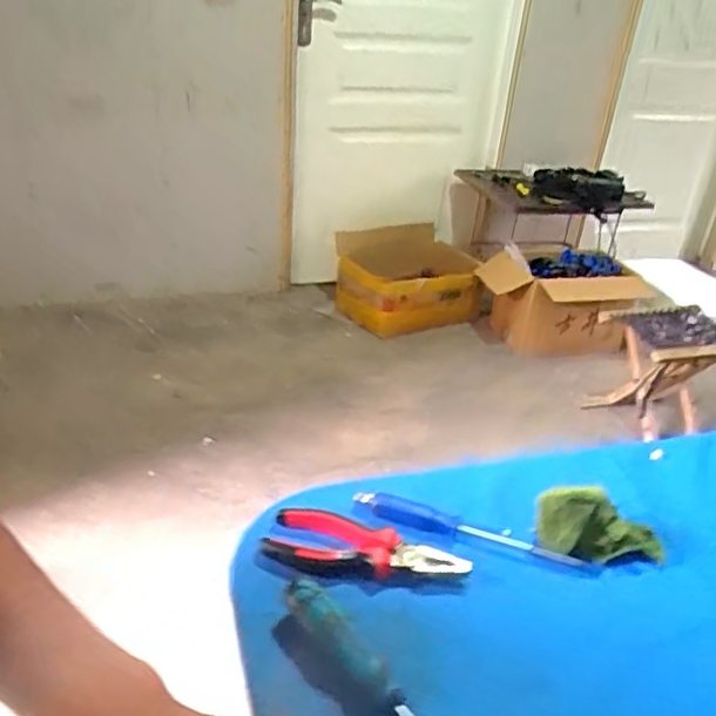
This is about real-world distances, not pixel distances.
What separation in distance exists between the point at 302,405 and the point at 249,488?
45.3 centimetres

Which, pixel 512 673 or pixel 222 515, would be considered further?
pixel 222 515

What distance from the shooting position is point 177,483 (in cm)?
157.6

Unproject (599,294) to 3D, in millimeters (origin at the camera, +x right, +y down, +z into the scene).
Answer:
(760, -202, 2124)

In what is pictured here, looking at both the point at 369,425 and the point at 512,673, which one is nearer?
the point at 512,673

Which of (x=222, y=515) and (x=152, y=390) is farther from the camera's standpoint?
(x=152, y=390)

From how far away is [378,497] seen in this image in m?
0.59

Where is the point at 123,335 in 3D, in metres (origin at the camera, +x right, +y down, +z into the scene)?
(-0.764, -0.075, 2.199)

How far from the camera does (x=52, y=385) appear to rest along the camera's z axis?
183.3 cm

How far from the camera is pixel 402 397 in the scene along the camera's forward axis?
2.02 metres

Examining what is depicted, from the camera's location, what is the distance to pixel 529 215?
7.732 ft

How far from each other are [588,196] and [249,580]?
2.12 metres

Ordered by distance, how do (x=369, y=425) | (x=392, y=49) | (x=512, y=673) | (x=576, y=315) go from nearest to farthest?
(x=512, y=673) < (x=369, y=425) < (x=576, y=315) < (x=392, y=49)

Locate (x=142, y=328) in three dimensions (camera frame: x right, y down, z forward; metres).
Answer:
(-0.720, -0.100, 2.253)

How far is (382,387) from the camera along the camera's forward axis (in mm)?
2051

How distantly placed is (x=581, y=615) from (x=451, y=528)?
4.72 inches

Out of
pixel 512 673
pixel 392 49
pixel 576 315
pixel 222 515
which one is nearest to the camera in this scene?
pixel 512 673

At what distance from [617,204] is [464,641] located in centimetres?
212.4

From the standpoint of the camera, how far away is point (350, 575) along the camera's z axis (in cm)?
51.9

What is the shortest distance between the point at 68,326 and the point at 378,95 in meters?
1.35

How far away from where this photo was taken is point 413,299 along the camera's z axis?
2346 millimetres

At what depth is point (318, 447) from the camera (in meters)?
1.76

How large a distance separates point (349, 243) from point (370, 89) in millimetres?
635
